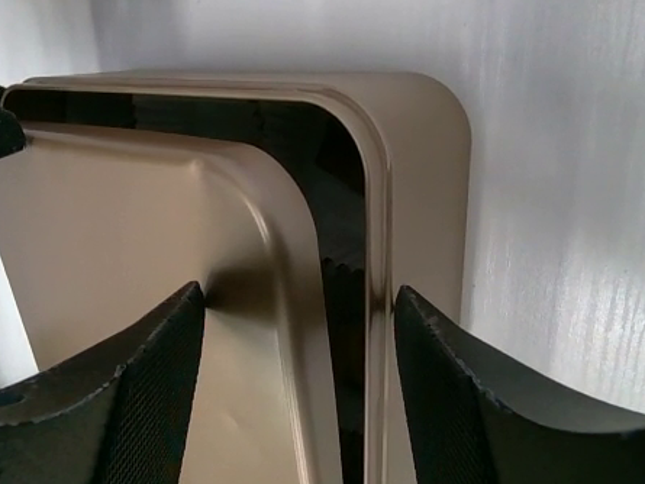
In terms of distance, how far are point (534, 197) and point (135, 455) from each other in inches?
5.20

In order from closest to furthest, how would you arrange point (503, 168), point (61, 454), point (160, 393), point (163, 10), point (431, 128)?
point (61, 454) → point (160, 393) → point (431, 128) → point (503, 168) → point (163, 10)

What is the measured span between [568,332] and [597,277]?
2.1 cm

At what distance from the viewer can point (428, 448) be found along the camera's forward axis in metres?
0.11

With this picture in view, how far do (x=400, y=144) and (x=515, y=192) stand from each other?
54mm

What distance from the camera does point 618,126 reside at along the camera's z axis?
15.2 centimetres

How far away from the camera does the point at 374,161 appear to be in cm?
13.1

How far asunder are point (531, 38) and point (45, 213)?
0.17m

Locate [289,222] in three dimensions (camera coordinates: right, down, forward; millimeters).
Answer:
(-8, -5, 130)

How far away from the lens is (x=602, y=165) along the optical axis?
15.8cm

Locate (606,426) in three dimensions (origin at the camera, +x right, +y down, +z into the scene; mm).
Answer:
(31, 20, 63)

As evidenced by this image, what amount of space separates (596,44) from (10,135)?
0.18 meters

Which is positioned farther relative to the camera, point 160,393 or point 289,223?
point 289,223

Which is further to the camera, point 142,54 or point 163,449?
point 142,54

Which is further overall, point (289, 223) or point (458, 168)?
point (458, 168)

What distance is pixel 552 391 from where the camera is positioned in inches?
3.25

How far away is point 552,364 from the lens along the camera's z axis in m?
0.18

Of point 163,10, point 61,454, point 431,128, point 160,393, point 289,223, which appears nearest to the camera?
point 61,454

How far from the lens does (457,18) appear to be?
16.9 cm

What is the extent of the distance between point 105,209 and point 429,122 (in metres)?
0.10

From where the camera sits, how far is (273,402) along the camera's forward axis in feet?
0.48

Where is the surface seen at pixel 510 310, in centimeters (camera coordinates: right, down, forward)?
(6.1, 2.2, 18.6)

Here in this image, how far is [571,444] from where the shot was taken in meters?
0.05
